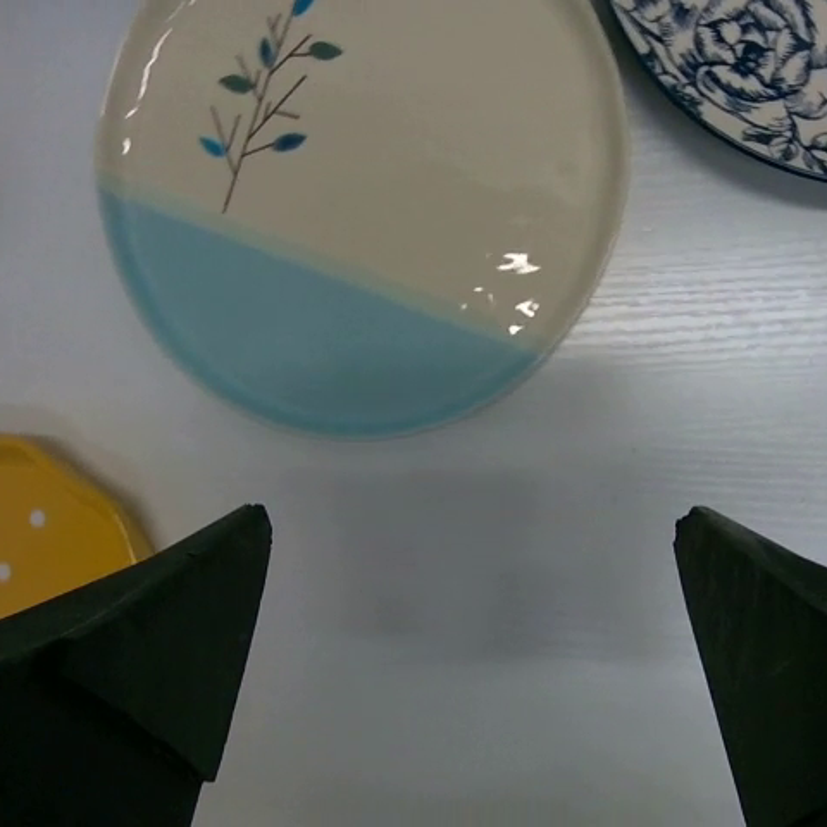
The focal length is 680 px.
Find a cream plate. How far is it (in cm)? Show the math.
Position in the image: (362, 198)
Edge pixels: (104, 218), (619, 218)
Size in the image = 619 - 104 = 515 px
Actual size ≈ 20.6 cm
Depth = focal length × actual size / size in the image = 680 × 20.6 / 515 = 27.2 cm
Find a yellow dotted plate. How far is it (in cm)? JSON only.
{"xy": [18, 533], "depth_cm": 29.4}
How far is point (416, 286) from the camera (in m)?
0.261
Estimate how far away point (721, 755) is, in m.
0.264
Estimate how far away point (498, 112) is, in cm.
25.1
